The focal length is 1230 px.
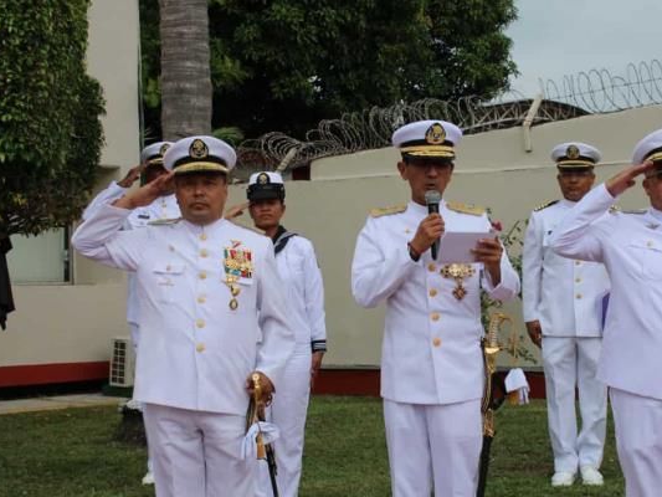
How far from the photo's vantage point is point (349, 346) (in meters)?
13.9

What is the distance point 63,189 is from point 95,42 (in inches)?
160

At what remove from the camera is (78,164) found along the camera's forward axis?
11.4 m

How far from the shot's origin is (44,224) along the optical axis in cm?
1162

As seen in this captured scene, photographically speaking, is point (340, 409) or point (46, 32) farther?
point (340, 409)

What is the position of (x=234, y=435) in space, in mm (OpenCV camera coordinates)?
(-385, 745, 4951)

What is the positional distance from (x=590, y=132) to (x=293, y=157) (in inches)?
156

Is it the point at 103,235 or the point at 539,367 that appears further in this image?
the point at 539,367

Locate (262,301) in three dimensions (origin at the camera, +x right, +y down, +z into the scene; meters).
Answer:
(-0.28, 0.22, 5.14)

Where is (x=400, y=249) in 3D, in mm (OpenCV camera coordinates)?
(294, 3, 5214)

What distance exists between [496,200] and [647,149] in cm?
771

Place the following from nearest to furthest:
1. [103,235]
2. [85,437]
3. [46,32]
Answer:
[103,235], [46,32], [85,437]

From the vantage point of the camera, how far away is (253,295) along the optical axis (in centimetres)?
510

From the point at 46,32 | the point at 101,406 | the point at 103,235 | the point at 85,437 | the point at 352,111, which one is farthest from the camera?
the point at 352,111

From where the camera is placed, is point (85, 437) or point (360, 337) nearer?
point (85, 437)

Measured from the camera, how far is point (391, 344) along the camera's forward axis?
5377 mm

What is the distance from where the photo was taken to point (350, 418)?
1153cm

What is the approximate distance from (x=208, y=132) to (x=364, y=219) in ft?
13.6

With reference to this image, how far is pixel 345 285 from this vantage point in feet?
45.5

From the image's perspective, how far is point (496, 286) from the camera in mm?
5263

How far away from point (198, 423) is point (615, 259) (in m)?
1.91

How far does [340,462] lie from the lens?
897cm

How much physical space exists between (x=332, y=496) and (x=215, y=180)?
3115mm
